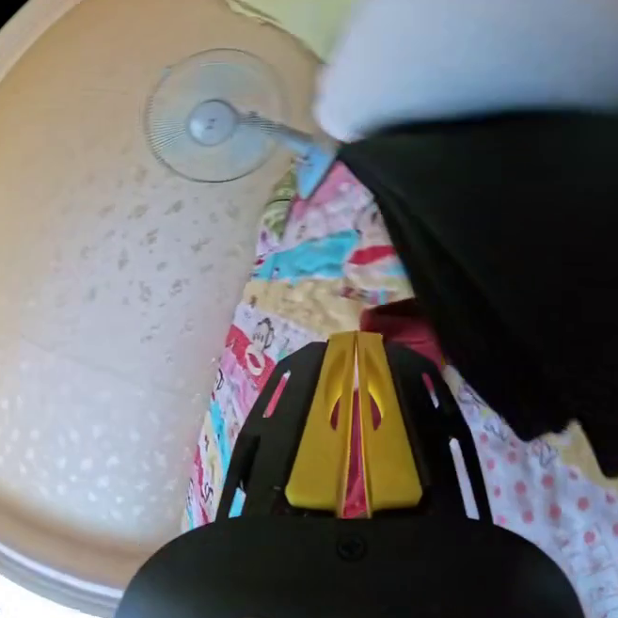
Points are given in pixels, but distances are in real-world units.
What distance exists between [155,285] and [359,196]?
0.941 metres

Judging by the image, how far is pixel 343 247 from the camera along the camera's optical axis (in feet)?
1.707

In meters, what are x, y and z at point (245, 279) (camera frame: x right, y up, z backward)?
(-0.293, 0.137, -1.213)

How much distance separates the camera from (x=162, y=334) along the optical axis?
109.3 cm

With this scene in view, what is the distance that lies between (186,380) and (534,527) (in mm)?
1306

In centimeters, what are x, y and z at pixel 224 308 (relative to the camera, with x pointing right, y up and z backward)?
(-39.0, 1.0, -119.0)

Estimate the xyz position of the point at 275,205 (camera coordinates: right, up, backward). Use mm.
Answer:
(-145, 422, -1045)

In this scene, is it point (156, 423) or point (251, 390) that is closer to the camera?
point (251, 390)

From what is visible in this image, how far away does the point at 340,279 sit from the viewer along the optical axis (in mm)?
480

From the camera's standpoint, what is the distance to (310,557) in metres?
0.037

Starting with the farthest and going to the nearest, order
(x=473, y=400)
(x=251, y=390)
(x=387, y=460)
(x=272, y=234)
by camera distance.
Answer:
1. (x=272, y=234)
2. (x=251, y=390)
3. (x=473, y=400)
4. (x=387, y=460)

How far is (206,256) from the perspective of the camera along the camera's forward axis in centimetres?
113.1

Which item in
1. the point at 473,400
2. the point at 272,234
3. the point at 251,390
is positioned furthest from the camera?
the point at 272,234

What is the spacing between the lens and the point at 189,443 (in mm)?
1181

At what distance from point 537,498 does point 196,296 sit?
124.0 centimetres

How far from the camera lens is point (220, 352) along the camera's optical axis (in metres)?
1.204

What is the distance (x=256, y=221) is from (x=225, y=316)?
0.456 meters

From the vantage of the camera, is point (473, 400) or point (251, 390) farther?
point (251, 390)

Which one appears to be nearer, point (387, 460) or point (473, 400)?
point (387, 460)

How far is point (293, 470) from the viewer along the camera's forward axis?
2.42 inches

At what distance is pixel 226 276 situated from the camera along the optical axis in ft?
3.857

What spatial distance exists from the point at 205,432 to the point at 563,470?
4.133 feet
